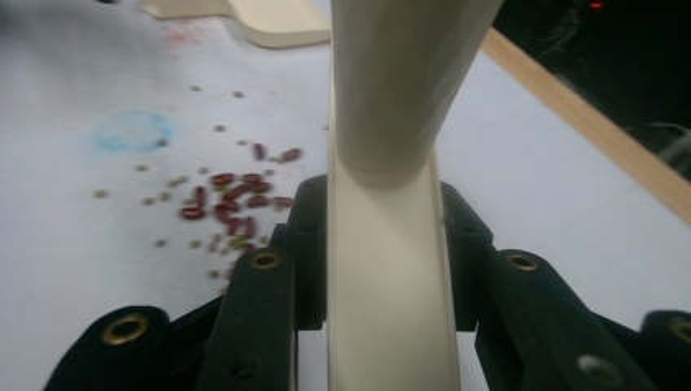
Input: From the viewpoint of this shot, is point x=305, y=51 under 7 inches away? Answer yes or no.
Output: no
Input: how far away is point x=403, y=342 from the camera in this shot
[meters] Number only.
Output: 0.070
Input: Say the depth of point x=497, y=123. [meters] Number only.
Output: 0.352
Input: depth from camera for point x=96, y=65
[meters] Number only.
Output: 0.301
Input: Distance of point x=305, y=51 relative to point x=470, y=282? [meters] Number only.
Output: 0.341
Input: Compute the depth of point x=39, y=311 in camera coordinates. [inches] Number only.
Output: 7.3
